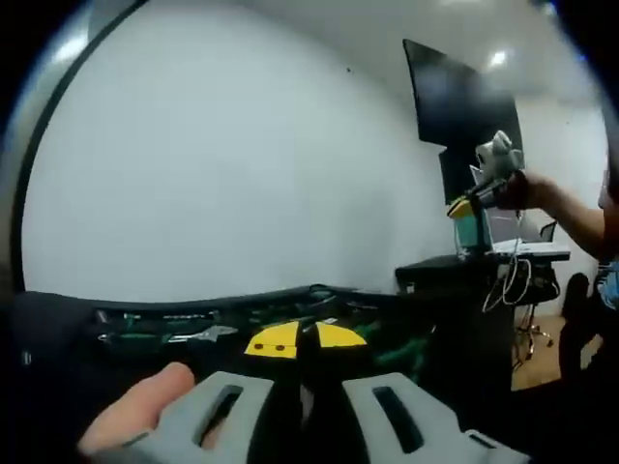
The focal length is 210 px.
Question: Point (401, 264) is how far from the white wall seen at (222, 164), in millimeters?
Answer: 1227

Question: What is the direct line distance between the desk seen at (484, 261) and the dark screen seen at (455, 97), in millimeters?
Answer: 746

Question: Looking at this photo, what's the depth of point (213, 297), in millimeters?
Answer: 562

Question: Checking: how far is the dark screen seen at (455, 97) from my camera right now, in millimeters?
Answer: 410

